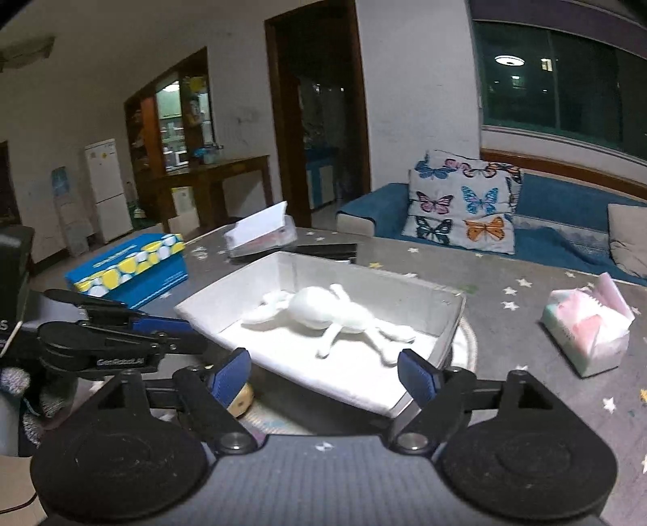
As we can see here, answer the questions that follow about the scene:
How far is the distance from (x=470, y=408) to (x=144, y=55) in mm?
4847

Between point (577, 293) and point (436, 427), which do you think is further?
point (577, 293)

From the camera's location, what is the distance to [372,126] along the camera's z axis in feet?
6.37

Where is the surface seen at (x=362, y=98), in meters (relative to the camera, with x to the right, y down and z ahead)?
(0.274, -1.304, 1.874)

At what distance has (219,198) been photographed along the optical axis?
9.798 ft

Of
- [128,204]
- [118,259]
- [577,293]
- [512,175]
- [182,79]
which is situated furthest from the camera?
[128,204]

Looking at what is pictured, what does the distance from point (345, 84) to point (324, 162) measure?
1236 millimetres

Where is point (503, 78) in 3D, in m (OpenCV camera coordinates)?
(1.469, -1.655, 1.717)

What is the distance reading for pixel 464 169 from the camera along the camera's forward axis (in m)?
1.49

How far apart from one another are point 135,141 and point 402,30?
13.484ft

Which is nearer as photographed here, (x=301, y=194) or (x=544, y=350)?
(x=544, y=350)

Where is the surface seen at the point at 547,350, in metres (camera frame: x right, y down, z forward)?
(0.283, 0.089, 0.295)

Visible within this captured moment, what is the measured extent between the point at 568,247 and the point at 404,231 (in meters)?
0.98

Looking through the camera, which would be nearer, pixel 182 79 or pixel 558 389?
pixel 558 389

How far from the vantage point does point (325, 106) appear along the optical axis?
366.3 centimetres

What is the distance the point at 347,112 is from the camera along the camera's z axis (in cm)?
357.6

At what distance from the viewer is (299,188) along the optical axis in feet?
9.00

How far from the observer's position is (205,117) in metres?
2.92

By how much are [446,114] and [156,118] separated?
3.95 meters

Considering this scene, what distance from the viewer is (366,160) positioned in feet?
6.87

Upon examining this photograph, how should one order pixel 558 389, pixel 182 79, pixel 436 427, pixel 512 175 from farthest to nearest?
pixel 182 79
pixel 512 175
pixel 558 389
pixel 436 427

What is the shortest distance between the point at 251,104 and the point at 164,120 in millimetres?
2320

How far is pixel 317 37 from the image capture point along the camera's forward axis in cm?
228.9
